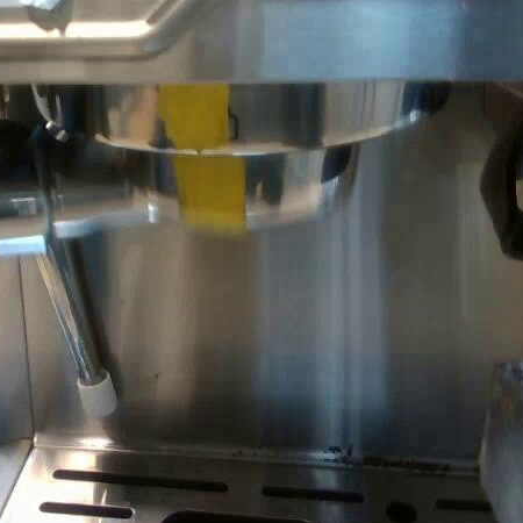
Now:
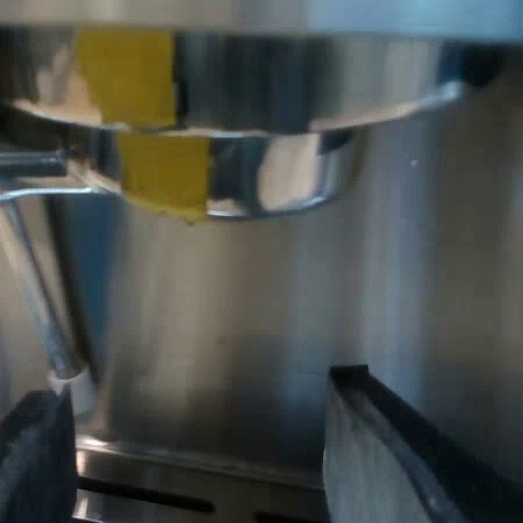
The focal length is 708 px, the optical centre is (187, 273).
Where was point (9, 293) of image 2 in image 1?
[37, 316]
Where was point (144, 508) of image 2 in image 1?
[165, 492]
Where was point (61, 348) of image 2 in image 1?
[87, 358]
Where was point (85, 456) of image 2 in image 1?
[102, 454]
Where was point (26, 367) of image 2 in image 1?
[50, 382]
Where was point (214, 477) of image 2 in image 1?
[221, 463]
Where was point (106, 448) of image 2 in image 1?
[124, 447]
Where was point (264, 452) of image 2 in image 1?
[262, 439]
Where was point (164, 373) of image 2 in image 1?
[174, 376]
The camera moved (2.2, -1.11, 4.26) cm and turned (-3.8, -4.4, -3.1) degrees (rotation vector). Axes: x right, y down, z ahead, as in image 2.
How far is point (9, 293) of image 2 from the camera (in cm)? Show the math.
Same point in image 1: (37, 316)
Lens distortion: small
With the camera's turn undone = (37, 316) rotated by (3.8, 4.4, 3.1) degrees = (92, 262)
Shift in x = 92 - 9 = 83 px
Pixels from centre = 92 - 187 = -95 px
Depth = (focal length * move right - pixels from centre * move ahead) / shift = (708 * 2.2 - (-95) * 4.26) / 83 = (1557.6 - (-404.7)) / 83 = 1962.3 / 83 = 23.6 cm
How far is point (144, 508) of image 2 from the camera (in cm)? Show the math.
Same point in image 1: (165, 492)
Lens distortion: small
With the camera's turn undone = (165, 492) rotated by (3.8, 4.4, 3.1) degrees = (209, 441)
Shift in y = 441 - 508 = -67 px
Pixels from centre = 441 - 273 = 168 px
Depth = (focal length * move down - pixels from centre * move ahead) / shift = (708 * (-1.11) - 168 * 4.26) / (-67) = (-785.88 - 715.68) / (-67) = -1501.56 / (-67) = 22.4 cm
